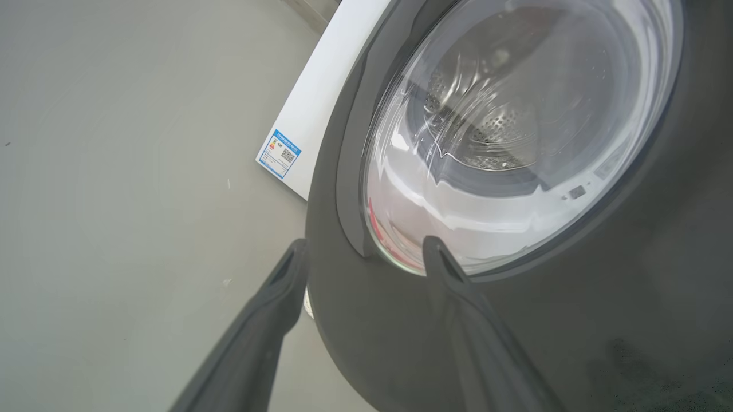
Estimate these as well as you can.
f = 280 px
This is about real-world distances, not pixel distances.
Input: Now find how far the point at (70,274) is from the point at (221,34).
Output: approx 78.9 cm
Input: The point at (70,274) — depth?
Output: That's 39.2 cm.
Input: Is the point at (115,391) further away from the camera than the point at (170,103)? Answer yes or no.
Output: no
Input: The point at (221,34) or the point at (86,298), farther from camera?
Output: The point at (221,34) is farther.
